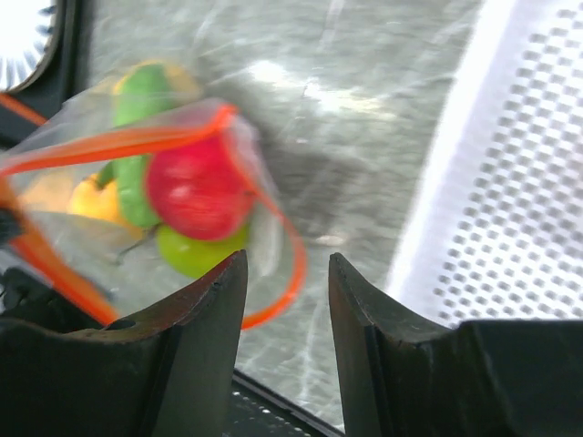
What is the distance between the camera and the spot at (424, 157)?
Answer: Depth: 29.3 cm.
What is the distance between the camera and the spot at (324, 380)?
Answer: Depth: 35.5 cm.
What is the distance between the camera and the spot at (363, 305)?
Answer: Depth: 8.9 cm.
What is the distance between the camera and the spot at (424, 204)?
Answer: Depth: 21.5 cm.
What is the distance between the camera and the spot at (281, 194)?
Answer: Depth: 34.3 cm.
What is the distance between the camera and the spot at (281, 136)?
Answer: Depth: 33.4 cm.
